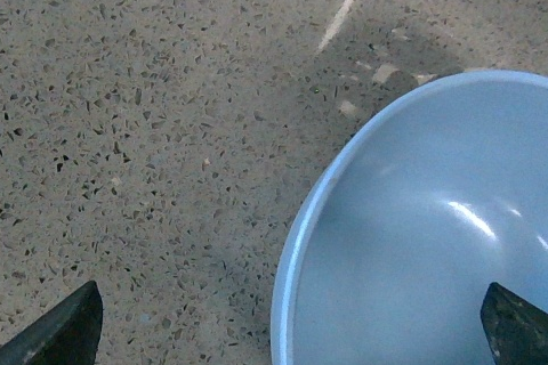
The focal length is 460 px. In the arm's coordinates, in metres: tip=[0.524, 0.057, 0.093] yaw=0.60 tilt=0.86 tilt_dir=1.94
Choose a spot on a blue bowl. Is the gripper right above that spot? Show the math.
Blue bowl: at (472, 185)
Where the gripper would land: (284, 298)
Gap right in the image ~ 0.079 m
Gap up in the image ~ 0.044 m
Image right, in the arm's axes = (cos(yaw), sin(yaw)) = (cos(0.60), sin(0.60)) = (0.825, 0.565)
Image up, in the arm's axes = (-sin(yaw), cos(yaw)) = (-0.565, 0.825)
Move = gap right * image right + gap up * image up = 0.079 * (0.825, 0.565) + 0.044 * (-0.565, 0.825) = (0.040, 0.081) m
New position = tip + move = (0.524, 0.057) + (0.040, 0.081) = (0.564, 0.138) m
Length of the move = sqrt(0.040**2 + 0.081**2) = 0.090 m
Lined up (within 0.02 m)? 0.090 >= 0.02, so no
